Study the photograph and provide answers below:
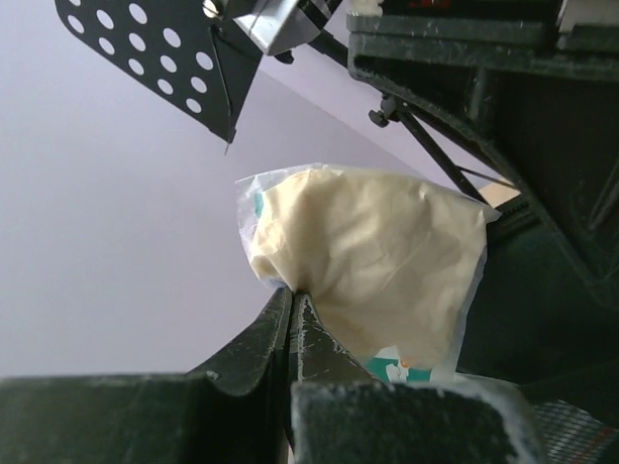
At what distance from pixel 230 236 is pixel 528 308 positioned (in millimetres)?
528

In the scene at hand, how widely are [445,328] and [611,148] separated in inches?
3.53

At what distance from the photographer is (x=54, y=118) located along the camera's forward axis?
535 mm

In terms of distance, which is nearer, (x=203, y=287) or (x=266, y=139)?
(x=203, y=287)

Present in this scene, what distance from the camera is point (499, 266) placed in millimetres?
161

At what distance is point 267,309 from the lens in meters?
0.125

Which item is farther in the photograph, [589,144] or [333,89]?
[333,89]

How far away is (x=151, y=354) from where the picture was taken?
1.809 feet

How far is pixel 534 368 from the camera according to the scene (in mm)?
168

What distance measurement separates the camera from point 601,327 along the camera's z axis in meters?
0.141

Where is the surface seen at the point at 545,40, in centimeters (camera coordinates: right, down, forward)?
(5.2, -4.2, 8.5)

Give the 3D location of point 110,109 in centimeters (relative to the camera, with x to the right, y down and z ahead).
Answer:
(-28.9, -17.8, 57.4)

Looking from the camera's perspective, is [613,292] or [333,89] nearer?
[613,292]

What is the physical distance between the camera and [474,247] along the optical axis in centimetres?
15.0

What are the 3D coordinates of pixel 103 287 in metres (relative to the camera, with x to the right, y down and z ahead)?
(-0.276, 0.075, 0.527)

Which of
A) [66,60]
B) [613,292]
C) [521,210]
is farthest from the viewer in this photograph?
[66,60]

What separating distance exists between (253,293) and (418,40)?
1.844ft

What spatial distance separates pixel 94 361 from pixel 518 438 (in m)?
0.578

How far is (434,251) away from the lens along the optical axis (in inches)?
6.01

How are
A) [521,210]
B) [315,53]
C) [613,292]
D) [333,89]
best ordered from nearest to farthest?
[613,292] < [521,210] < [315,53] < [333,89]

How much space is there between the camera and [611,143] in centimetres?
9.9

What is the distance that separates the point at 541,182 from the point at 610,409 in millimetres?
101

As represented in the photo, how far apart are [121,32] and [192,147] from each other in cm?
19.7
